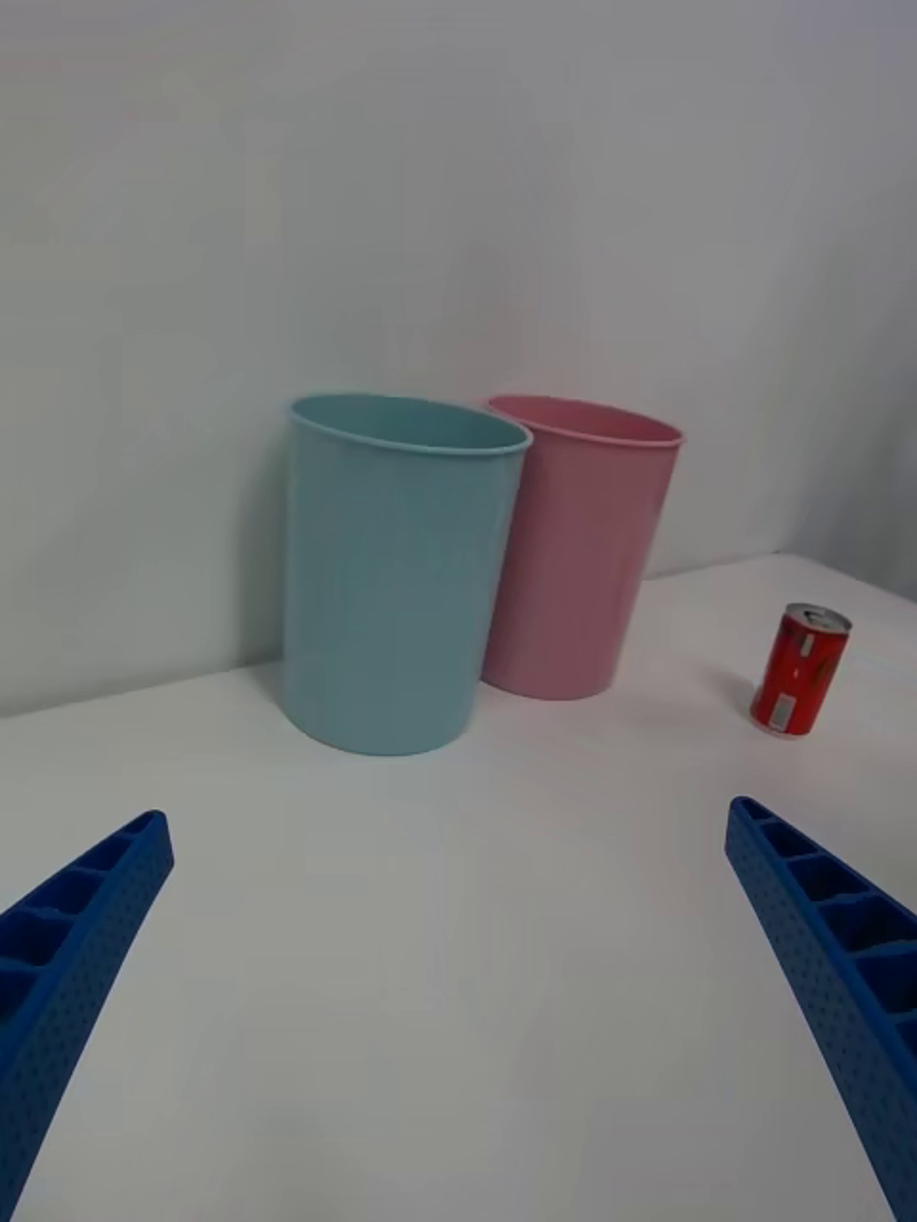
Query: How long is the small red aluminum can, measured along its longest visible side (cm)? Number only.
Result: 11.0
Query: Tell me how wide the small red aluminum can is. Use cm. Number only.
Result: 5.0
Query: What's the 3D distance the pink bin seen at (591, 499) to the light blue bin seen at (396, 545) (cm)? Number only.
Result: 17.1
